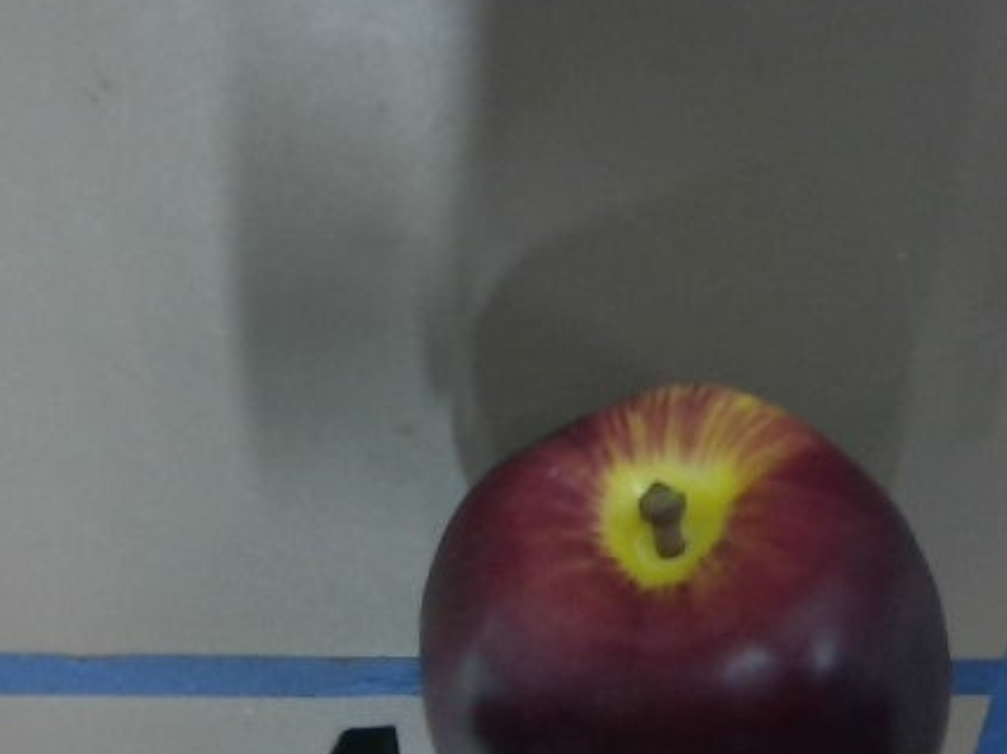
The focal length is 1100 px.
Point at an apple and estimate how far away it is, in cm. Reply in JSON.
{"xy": [688, 639], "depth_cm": 13.9}
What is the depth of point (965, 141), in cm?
17.9
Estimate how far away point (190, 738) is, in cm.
21.0
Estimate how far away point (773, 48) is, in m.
0.169
